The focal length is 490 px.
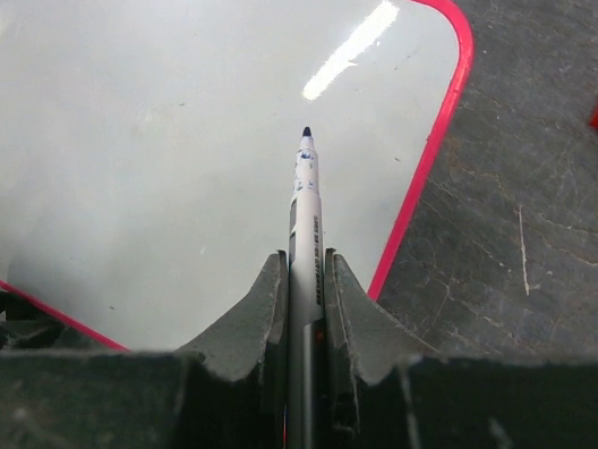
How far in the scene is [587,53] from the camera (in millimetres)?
398

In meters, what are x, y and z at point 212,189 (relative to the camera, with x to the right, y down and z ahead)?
(-0.047, -0.019, 0.269)

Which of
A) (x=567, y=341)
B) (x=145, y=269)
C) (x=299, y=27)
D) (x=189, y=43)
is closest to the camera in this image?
(x=299, y=27)

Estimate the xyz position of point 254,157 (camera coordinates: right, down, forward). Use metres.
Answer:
(-0.023, -0.035, 0.253)

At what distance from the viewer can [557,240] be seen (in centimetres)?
36.2

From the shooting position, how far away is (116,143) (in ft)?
0.922

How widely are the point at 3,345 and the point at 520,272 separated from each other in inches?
13.93

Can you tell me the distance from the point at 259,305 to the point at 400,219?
0.146 meters

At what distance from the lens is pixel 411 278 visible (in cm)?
36.8

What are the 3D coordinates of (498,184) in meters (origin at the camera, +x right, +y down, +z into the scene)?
(0.157, -0.032, 0.378)

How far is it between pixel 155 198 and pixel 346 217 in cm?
11.4

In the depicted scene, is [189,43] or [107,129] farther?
[107,129]

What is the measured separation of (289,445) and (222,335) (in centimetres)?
2.8

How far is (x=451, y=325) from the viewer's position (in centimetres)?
35.6

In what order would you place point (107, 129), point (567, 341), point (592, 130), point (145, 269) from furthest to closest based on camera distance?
point (592, 130), point (567, 341), point (145, 269), point (107, 129)

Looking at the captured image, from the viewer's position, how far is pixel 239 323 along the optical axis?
0.093 meters

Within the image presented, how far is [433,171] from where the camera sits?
38.7 centimetres

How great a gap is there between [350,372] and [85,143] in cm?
26.7

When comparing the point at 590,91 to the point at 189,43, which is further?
the point at 590,91

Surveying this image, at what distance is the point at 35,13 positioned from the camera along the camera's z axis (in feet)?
0.886

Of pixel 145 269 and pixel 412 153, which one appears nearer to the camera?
pixel 412 153

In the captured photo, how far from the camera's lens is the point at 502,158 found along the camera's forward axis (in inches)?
15.10

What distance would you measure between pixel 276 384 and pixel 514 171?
348mm
